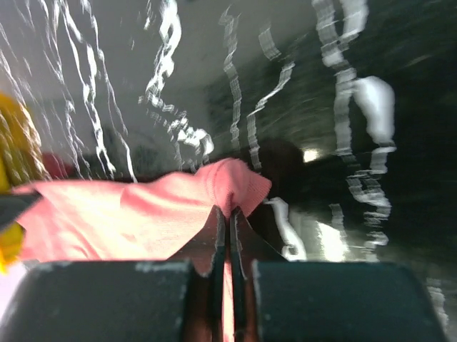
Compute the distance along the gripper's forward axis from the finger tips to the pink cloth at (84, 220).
8.8 cm.
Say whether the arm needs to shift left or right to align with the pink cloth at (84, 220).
Left.
